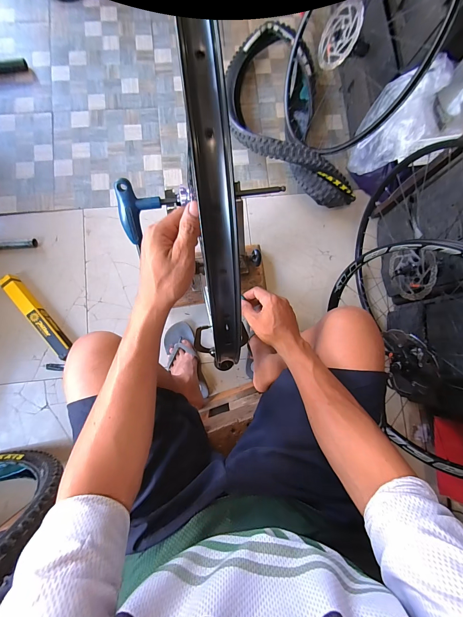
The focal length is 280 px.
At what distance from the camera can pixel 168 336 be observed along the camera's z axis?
95.8cm

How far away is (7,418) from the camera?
0.93m

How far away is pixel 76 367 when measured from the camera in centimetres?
44.1

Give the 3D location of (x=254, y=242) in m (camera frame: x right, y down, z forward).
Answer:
(0.086, -0.245, 1.043)

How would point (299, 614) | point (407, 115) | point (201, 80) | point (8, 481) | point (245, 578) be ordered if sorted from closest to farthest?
point (201, 80), point (299, 614), point (245, 578), point (407, 115), point (8, 481)

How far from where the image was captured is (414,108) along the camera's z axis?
0.79 meters

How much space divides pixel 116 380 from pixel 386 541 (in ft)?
1.06

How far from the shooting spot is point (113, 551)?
0.871ft

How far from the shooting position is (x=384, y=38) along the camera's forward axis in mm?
880

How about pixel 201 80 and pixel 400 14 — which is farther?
pixel 400 14

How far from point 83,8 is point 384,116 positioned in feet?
4.21

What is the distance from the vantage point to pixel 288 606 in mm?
245

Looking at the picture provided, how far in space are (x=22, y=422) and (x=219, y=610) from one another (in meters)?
0.97

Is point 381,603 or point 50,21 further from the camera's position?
point 50,21

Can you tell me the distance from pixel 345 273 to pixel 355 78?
845mm

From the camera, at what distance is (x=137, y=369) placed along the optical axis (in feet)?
1.04

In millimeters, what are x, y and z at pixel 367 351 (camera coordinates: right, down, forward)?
(221, 70, 456)

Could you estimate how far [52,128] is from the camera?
1058 millimetres

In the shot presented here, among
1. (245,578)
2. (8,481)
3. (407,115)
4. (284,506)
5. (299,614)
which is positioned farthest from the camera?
(8,481)

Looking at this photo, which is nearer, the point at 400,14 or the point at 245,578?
the point at 245,578

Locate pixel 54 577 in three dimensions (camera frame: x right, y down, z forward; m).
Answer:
(-0.140, 0.212, 0.220)

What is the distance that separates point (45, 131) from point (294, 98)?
3.169ft

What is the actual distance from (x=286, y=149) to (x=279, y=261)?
0.37 m
